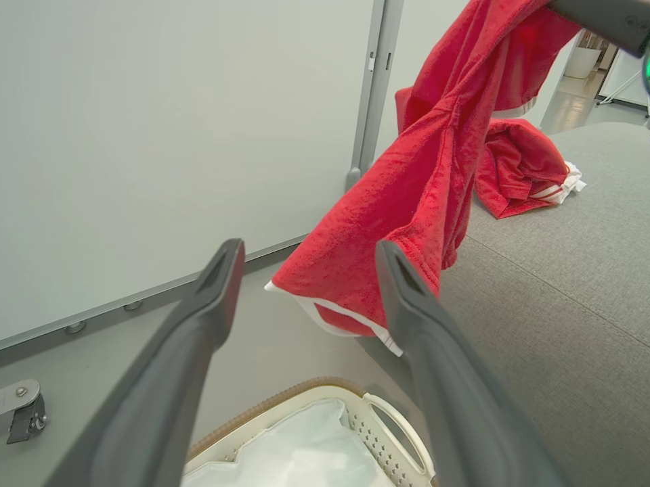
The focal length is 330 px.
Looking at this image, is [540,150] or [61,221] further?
[61,221]

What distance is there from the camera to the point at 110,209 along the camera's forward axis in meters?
0.53

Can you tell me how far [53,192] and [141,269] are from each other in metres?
0.21

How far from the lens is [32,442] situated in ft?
1.52

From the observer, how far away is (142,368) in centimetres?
6.3

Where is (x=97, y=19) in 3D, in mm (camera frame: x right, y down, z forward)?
(-301, -298, 391)

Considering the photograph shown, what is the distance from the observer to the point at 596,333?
36.1cm

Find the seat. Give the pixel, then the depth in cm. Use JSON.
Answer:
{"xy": [611, 270], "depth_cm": 38.9}

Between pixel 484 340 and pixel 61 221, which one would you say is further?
pixel 61 221

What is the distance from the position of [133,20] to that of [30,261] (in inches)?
16.15

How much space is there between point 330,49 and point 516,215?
0.46 m

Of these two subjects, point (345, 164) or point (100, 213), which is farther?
point (345, 164)

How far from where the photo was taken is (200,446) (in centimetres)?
36.8

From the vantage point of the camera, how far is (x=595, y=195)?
0.51 m

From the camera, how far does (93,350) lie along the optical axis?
605 millimetres

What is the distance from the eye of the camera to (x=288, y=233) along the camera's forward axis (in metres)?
0.83

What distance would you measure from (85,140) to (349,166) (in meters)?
0.57

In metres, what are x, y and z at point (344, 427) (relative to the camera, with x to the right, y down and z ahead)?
(0.028, 0.263, 0.475)
